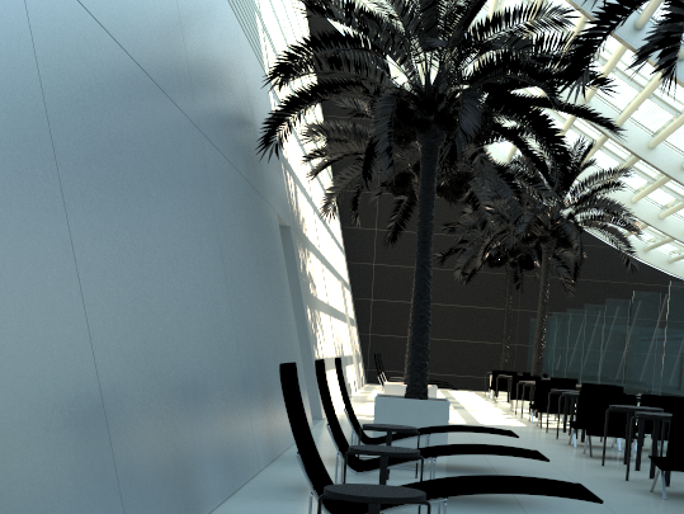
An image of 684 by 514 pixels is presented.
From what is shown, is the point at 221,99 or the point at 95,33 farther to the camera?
the point at 221,99

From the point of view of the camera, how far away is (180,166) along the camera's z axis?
968 cm

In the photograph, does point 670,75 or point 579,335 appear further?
point 579,335

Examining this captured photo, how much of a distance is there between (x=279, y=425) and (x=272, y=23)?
12.2 metres

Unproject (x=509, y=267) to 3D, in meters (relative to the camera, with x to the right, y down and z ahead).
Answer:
(5.46, 0.30, 36.53)

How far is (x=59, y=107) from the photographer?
6292 mm

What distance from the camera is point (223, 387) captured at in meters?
9.68

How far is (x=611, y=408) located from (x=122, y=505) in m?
8.95

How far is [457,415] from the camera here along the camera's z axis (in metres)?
22.9

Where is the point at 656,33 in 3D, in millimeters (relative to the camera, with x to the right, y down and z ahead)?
(3143, -2199, 11429)

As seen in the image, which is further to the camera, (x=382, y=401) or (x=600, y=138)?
(x=600, y=138)

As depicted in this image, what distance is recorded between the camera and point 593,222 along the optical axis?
28.3 meters

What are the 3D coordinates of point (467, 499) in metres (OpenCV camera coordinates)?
(1.10, 2.12, 9.61)

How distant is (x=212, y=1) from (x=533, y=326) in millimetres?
24823

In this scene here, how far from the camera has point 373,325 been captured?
39849 millimetres

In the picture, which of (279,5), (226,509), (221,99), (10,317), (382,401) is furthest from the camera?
(279,5)

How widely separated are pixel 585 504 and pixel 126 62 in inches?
206

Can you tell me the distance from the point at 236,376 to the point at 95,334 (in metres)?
4.51

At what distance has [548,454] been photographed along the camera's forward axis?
14680 mm

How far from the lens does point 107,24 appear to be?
7.92 meters

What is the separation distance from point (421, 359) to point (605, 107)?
14155mm

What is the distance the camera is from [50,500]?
478cm

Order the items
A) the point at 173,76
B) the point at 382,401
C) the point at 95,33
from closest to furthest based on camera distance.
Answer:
the point at 95,33, the point at 173,76, the point at 382,401
